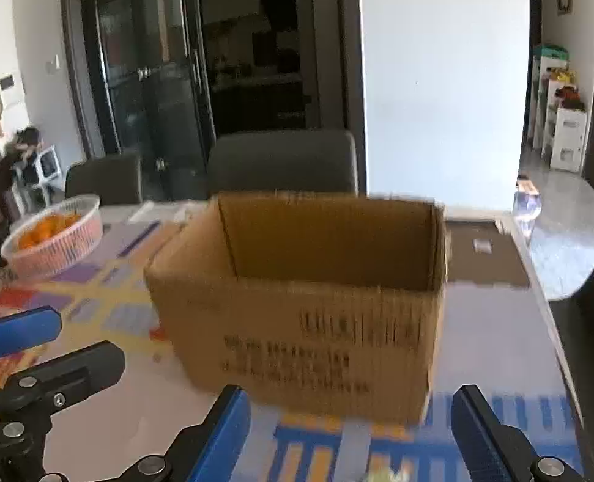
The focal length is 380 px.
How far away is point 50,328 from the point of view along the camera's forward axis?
164mm

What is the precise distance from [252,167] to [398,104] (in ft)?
2.31

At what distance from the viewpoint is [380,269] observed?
380 mm

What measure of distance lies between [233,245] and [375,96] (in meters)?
1.09

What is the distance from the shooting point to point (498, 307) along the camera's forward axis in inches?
15.94

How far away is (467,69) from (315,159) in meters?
0.76

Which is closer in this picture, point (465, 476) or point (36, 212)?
point (465, 476)

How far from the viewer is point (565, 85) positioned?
269.6cm

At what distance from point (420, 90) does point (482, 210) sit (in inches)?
30.69

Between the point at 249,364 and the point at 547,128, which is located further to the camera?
the point at 547,128

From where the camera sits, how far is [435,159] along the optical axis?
1343 millimetres

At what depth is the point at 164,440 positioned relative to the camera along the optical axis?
0.31 m

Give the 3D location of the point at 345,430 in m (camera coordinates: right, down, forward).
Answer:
(0.040, 0.165, 0.299)

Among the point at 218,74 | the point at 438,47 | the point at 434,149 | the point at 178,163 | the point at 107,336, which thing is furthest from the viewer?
the point at 218,74

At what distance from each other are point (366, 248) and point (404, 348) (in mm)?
150

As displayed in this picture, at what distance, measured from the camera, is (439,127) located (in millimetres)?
1280

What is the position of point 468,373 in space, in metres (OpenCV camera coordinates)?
(0.169, 0.130, 0.329)

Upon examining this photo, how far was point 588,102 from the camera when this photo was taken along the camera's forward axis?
2454mm

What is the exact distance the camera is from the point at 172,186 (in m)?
1.99

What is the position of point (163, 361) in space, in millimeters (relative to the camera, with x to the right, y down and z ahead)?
(-159, 134, 404)

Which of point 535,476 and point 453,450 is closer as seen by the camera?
point 535,476

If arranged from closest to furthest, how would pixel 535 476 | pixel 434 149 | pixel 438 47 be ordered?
1. pixel 535 476
2. pixel 438 47
3. pixel 434 149

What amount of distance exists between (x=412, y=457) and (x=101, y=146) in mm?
2198
